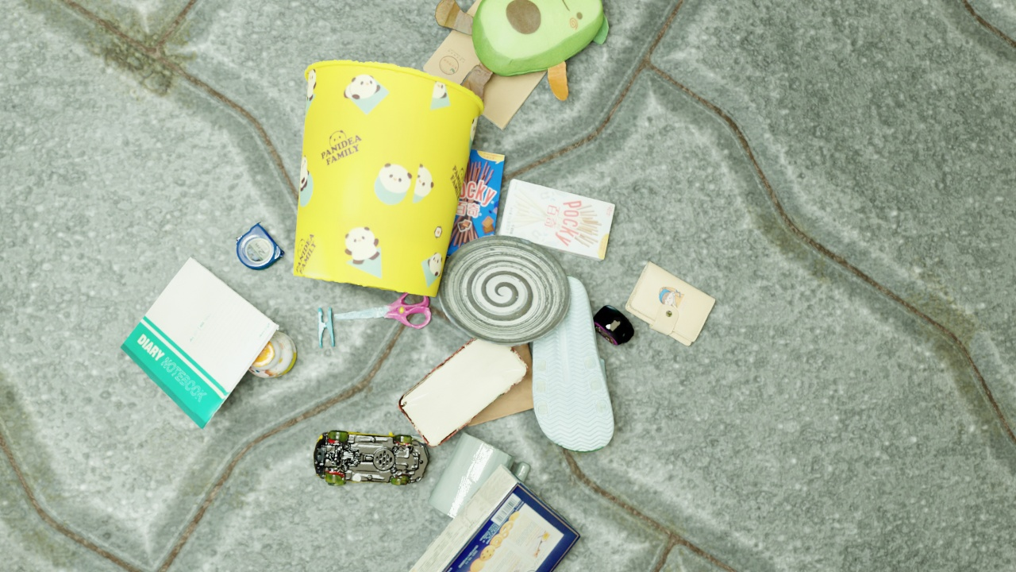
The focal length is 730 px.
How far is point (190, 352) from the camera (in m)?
0.91
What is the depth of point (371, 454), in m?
0.96
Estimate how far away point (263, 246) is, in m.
0.98
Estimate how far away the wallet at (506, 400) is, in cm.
102.4
